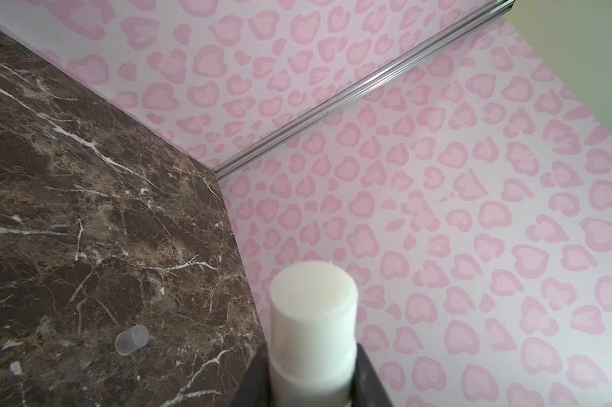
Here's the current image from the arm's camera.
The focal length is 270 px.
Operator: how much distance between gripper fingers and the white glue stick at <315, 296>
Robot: 39 millimeters
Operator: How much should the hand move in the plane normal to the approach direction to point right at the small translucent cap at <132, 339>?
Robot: left: 200 millimeters, down: 182 millimeters
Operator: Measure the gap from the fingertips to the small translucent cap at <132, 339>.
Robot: 311 millimeters
